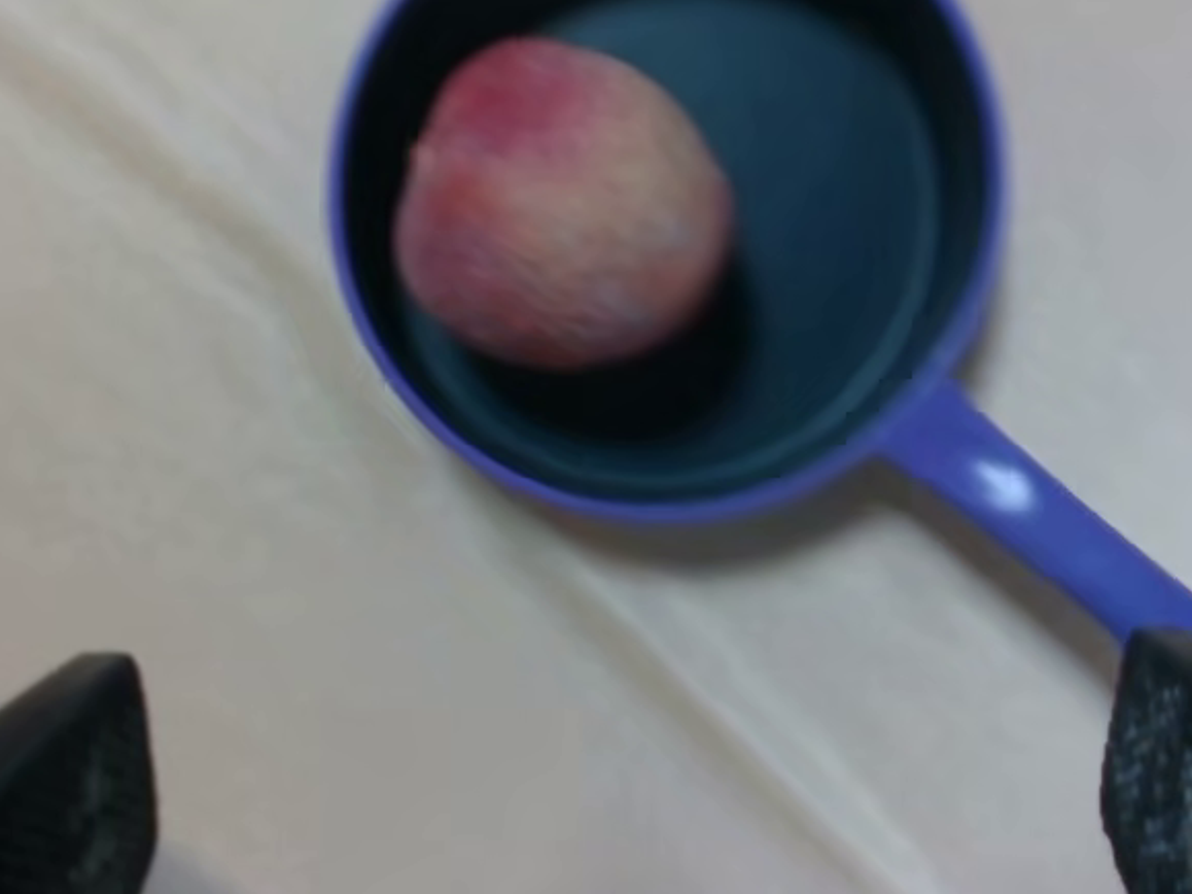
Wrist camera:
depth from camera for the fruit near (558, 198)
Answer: I'd estimate 242 mm.
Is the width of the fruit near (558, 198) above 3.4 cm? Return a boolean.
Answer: true
